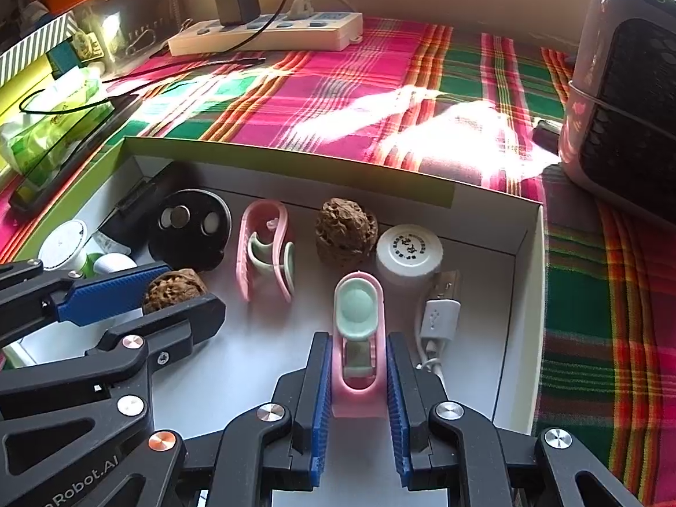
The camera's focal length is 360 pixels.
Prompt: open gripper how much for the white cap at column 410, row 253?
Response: Maybe 1.0 inches.

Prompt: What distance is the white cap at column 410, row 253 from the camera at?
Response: Around 5.4 inches.

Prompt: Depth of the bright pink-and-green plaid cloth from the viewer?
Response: 4.8 inches or so.

